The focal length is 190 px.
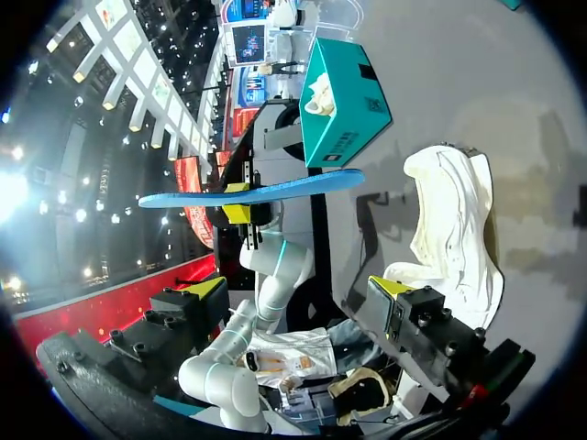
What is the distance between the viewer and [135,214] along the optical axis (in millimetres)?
4285

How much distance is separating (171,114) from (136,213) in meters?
3.78

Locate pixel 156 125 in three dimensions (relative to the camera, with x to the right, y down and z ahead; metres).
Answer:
(-4.829, -2.936, 4.874)

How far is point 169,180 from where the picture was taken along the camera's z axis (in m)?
5.77

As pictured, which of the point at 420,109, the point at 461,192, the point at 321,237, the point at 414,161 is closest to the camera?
the point at 461,192

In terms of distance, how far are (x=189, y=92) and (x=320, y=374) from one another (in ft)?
29.04

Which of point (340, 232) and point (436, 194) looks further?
point (340, 232)

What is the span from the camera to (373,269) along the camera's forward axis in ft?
1.73

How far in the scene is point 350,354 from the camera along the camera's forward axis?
0.99m

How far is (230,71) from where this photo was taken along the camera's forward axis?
6.46 meters

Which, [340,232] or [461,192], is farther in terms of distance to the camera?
[340,232]

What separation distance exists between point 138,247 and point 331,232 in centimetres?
600.6

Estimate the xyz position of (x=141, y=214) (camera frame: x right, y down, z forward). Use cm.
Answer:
(-475.0, 9.5, 453.2)

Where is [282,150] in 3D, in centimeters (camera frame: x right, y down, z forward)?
(-21.6, -88.1, 275.1)

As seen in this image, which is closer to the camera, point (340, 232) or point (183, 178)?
point (340, 232)

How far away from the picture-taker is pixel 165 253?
5.36 meters

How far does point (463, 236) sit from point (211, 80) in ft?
29.62

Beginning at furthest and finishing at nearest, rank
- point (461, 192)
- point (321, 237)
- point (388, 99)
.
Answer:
1. point (321, 237)
2. point (388, 99)
3. point (461, 192)

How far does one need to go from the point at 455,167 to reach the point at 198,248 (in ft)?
23.25

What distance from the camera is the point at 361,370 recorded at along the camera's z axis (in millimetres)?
1263

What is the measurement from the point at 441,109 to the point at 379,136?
21.9 cm

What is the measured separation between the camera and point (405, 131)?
338 millimetres

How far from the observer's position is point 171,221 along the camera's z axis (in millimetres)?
5738
